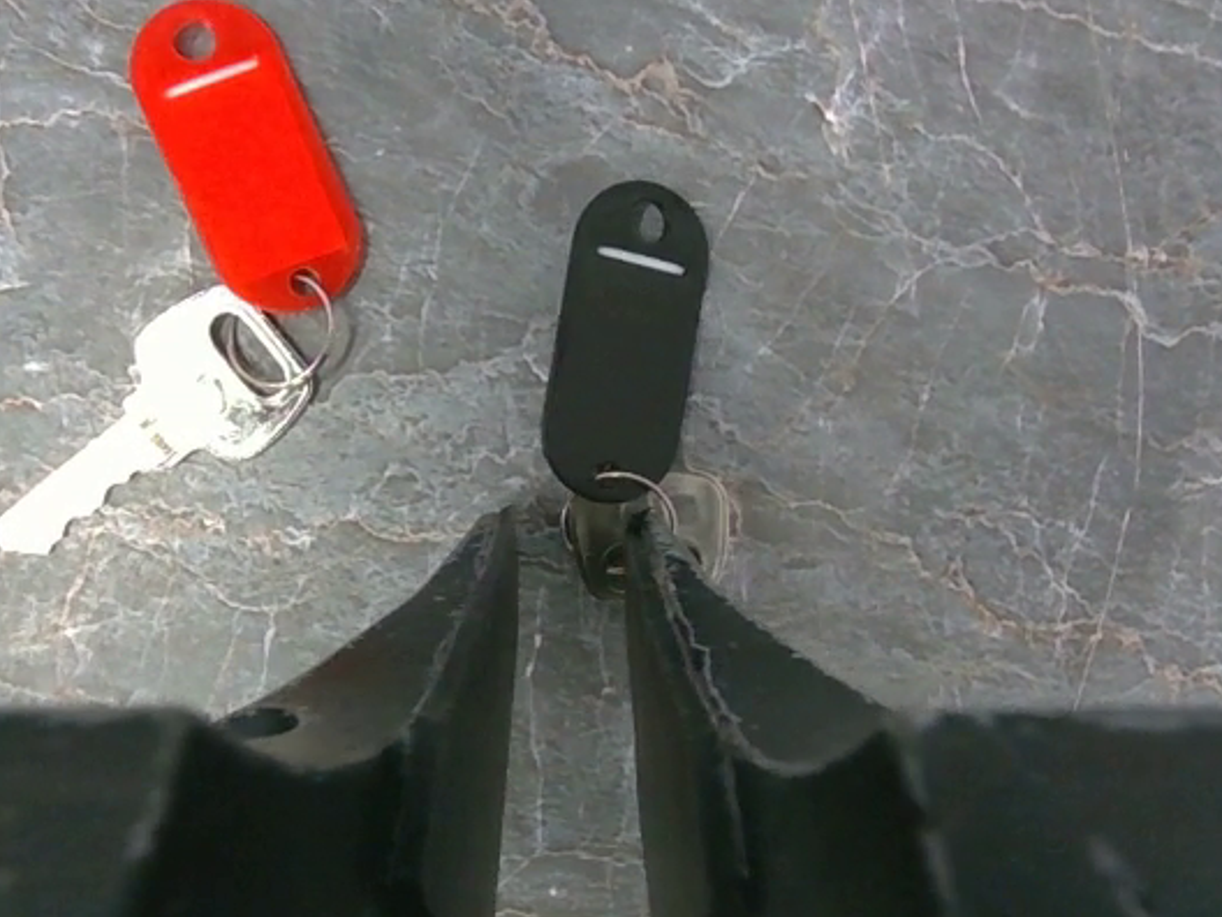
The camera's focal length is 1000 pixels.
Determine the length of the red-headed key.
49 mm.
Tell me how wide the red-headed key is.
22 mm.
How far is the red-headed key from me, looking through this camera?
148 mm.
